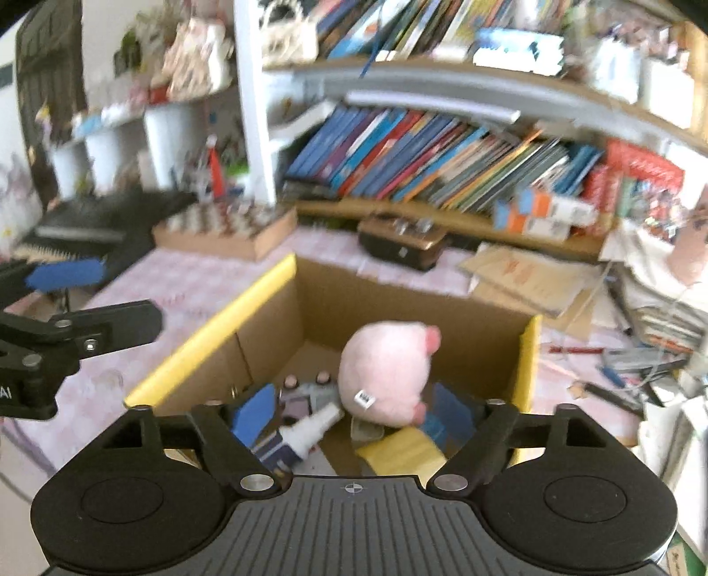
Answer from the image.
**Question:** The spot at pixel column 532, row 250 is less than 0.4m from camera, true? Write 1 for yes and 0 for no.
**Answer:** 0

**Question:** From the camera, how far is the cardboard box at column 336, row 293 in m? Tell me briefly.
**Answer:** Depth: 0.321m.

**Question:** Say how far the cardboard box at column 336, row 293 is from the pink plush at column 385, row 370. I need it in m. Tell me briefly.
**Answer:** I get 0.115m.

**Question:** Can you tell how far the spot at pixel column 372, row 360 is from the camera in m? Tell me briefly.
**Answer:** I'd estimate 0.233m.

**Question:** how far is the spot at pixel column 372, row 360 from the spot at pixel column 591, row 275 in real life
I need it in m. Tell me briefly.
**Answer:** 0.480m or so.

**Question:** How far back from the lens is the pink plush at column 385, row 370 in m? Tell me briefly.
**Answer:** I'd estimate 0.230m.

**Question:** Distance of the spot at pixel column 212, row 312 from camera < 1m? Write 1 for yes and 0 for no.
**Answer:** 1

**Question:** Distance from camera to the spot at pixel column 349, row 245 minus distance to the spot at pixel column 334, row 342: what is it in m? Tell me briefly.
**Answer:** The spot at pixel column 349, row 245 is farther by 0.212m.

